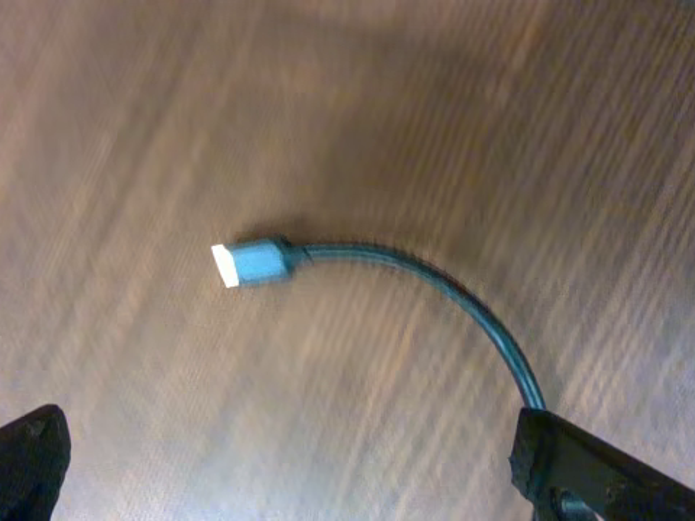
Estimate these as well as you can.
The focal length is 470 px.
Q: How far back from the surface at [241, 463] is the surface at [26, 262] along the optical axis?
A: 1.1 inches
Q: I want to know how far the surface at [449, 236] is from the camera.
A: 6.5 inches
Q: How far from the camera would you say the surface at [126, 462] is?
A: 6.8 inches
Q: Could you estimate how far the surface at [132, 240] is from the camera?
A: 7.3 inches
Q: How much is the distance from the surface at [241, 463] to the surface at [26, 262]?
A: 5.1 inches
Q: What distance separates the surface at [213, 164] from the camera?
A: 7.2 inches
